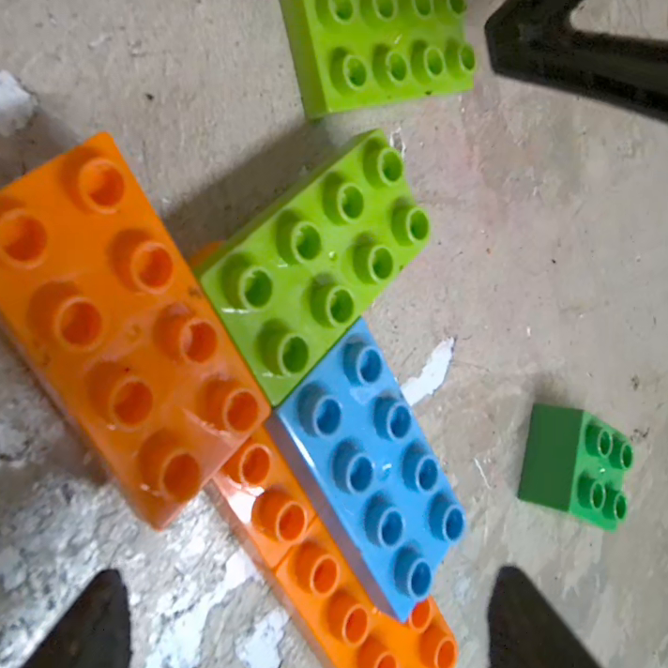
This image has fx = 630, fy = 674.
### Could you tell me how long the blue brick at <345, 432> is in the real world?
Physically, the blue brick at <345, 432> is about 6.2 cm in length.

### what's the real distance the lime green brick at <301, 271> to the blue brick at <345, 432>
The real-world distance between the lime green brick at <301, 271> and the blue brick at <345, 432> is approximately 3.7 cm.

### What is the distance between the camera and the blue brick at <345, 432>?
The blue brick at <345, 432> is at a depth of 14.8 cm.

